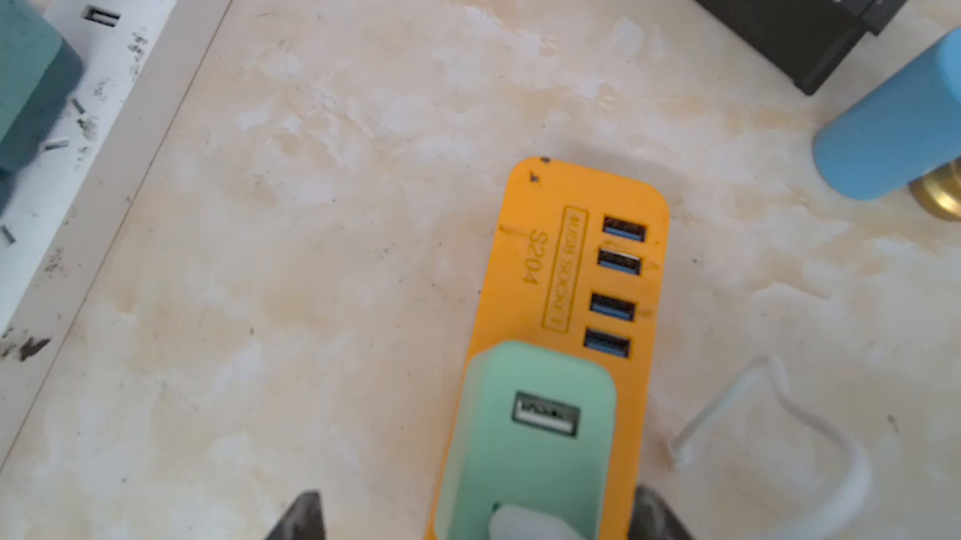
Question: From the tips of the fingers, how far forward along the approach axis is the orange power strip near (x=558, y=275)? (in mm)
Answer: 72 millimetres

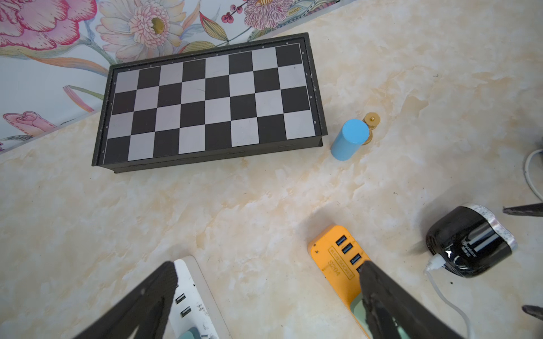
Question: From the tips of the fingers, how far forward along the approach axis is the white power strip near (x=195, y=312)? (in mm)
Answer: 56 millimetres

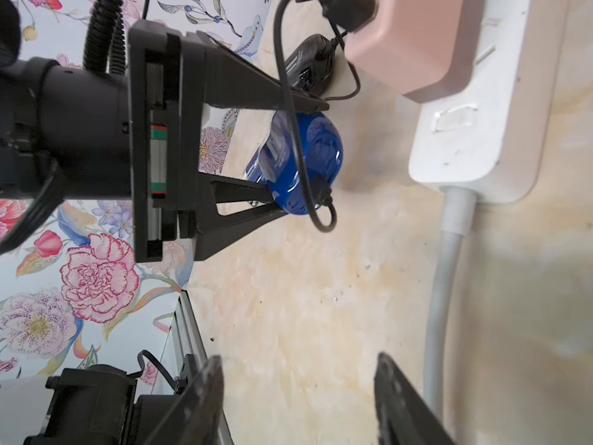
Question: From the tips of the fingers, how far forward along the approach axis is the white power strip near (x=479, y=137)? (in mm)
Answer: 48 millimetres

